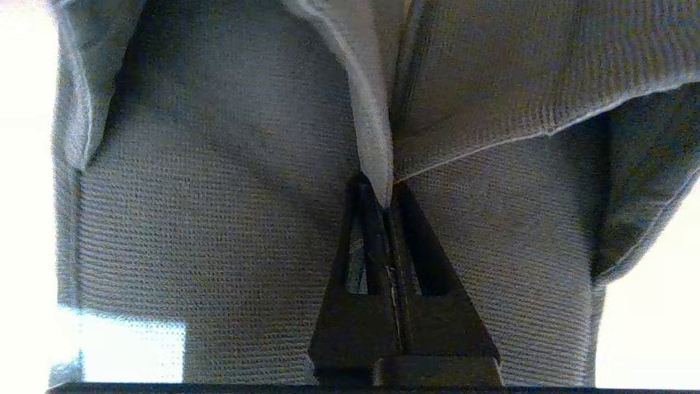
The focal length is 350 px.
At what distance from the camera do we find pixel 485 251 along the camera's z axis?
144 millimetres

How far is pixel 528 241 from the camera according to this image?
0.476 ft

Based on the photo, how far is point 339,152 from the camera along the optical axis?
0.135 metres

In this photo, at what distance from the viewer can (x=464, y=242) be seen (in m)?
0.145

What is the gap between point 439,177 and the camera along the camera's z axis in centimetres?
14.6

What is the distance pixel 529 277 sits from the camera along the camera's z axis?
0.140 m

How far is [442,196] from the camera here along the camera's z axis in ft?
0.473

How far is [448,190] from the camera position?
0.145m
